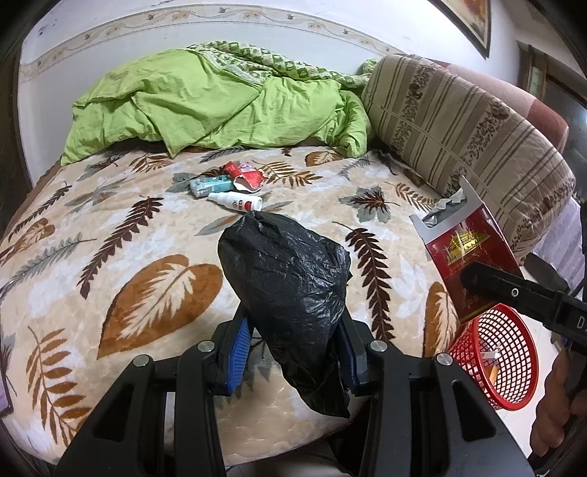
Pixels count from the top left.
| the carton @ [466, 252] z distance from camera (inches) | 4.3 |
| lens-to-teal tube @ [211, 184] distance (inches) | 15.1 |
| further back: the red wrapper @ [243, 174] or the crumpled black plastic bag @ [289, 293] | red wrapper |
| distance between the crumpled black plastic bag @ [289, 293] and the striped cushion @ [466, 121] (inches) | 26.3 |
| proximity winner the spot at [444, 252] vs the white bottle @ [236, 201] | spot at [444, 252] |
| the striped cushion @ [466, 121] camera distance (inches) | 15.9 |
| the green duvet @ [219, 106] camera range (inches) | 20.7 |
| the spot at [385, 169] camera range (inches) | 25.0 |
